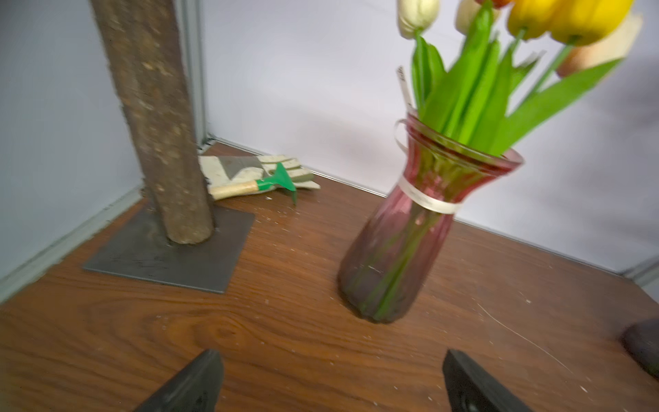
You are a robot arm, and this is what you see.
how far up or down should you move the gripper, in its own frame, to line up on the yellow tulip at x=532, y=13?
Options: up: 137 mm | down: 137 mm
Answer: up: 137 mm
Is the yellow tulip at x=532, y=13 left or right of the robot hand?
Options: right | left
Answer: right
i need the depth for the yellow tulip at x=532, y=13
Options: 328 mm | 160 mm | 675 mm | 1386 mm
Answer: 160 mm
